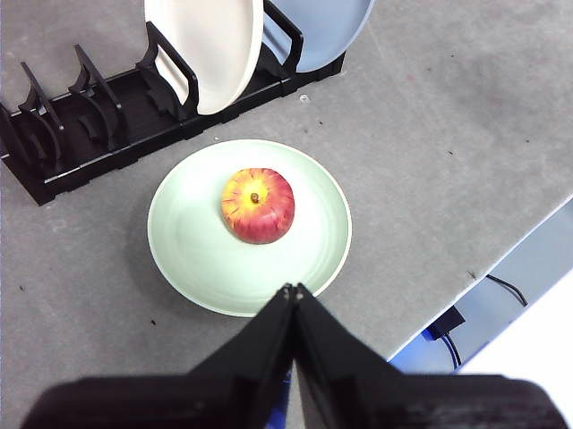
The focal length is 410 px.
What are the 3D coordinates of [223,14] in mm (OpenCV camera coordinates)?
(-73, -211, 430)

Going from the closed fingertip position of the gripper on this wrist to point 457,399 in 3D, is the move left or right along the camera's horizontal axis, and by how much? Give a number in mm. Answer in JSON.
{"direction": "right", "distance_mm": 21}

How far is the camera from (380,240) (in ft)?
1.432

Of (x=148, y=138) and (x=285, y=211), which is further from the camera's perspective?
(x=148, y=138)

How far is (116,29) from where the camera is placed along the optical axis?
555 millimetres

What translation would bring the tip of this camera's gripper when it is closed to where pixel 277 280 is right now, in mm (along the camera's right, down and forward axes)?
(-15, 37, 265)

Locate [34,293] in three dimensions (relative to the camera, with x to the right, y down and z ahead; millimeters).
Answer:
(-235, 72, 372)

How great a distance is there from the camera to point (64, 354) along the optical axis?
0.350 metres

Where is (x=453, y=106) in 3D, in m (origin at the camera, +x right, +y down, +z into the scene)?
(0.215, -0.146, 0.548)

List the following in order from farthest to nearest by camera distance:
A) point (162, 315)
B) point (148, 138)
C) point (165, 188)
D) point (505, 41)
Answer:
1. point (505, 41)
2. point (148, 138)
3. point (165, 188)
4. point (162, 315)

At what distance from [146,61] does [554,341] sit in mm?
542

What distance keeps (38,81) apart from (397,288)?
0.483 metres

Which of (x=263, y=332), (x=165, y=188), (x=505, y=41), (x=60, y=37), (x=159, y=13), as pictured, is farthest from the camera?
(x=505, y=41)

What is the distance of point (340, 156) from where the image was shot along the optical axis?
0.488 m

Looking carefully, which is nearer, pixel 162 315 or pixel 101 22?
pixel 162 315

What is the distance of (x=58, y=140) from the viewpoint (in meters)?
0.426

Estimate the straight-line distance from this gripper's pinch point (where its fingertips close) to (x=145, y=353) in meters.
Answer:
0.276

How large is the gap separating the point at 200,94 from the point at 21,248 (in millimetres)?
242

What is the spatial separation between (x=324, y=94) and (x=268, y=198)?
0.745 ft

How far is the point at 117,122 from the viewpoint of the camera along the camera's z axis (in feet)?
1.438

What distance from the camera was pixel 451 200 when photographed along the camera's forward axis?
47.1 centimetres

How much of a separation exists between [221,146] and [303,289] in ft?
1.130

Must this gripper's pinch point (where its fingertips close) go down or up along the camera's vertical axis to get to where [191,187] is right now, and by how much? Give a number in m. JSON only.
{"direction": "up", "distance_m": 0.057}

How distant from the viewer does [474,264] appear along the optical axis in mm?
433

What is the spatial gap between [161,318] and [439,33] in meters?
0.565

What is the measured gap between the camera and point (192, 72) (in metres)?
0.422

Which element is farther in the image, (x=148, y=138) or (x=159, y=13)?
(x=159, y=13)
